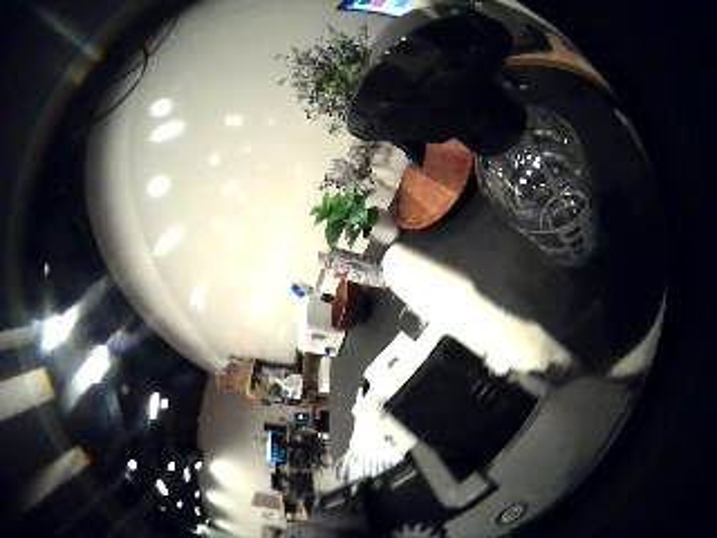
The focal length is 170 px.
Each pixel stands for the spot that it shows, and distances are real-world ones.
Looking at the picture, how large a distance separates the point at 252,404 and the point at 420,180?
22.526 ft

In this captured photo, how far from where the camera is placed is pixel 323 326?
681mm

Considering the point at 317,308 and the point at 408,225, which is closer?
the point at 408,225

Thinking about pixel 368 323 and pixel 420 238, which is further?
pixel 368 323

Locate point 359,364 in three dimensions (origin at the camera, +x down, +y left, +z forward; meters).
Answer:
(0.310, -0.013, 0.490)

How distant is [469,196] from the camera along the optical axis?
24.7 cm

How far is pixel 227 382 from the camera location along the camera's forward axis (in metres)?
1.620

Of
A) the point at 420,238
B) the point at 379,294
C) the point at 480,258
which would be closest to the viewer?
the point at 480,258

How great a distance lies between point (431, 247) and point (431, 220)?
6.5 centimetres

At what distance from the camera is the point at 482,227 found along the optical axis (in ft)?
0.703

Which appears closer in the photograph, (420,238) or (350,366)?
(420,238)

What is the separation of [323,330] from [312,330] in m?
0.046

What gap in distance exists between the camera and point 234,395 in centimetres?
394.9

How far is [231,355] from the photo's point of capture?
190.7 cm

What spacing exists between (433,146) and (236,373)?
2868mm

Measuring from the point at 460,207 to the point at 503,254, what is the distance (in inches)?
5.07

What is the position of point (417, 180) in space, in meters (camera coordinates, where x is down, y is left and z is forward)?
(-0.201, -0.146, 0.359)

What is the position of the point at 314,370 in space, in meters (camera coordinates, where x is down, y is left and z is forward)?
(0.923, 0.359, 1.323)

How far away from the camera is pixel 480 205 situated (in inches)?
8.74

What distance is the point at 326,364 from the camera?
1187 mm

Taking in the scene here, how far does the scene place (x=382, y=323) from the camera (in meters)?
0.439

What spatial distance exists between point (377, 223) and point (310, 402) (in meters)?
1.488

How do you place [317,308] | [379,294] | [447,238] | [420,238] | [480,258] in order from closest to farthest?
1. [480,258]
2. [447,238]
3. [420,238]
4. [379,294]
5. [317,308]
